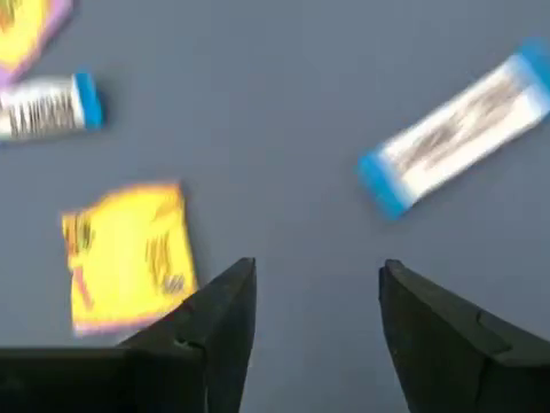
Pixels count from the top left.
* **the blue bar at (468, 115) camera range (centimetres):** 16.4
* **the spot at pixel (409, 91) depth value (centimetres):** 18.0
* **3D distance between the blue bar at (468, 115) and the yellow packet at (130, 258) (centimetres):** 18.5
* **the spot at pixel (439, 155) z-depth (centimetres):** 16.6
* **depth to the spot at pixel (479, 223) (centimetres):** 16.7
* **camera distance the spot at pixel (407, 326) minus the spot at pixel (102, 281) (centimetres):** -12.3
